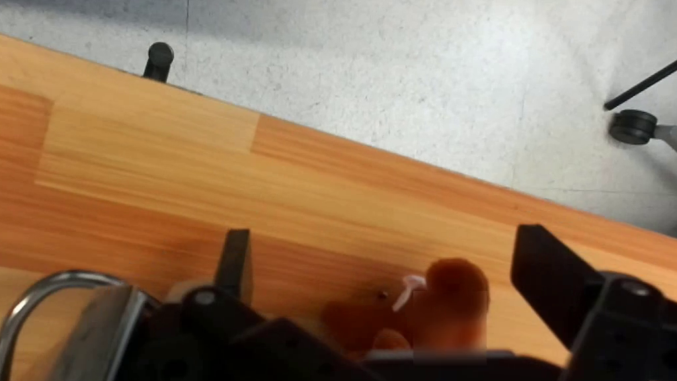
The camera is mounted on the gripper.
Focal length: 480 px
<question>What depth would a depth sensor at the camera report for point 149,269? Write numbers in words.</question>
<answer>eighteen centimetres</answer>
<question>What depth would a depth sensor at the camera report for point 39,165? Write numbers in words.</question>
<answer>sixteen centimetres</answer>
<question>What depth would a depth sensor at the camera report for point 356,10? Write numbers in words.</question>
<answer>eighty centimetres</answer>
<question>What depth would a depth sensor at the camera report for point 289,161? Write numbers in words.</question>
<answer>nineteen centimetres</answer>
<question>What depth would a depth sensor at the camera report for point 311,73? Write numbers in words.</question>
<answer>seventy-nine centimetres</answer>
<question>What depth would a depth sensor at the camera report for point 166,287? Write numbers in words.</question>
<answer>eighteen centimetres</answer>
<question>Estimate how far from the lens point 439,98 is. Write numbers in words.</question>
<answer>eighty-eight centimetres</answer>
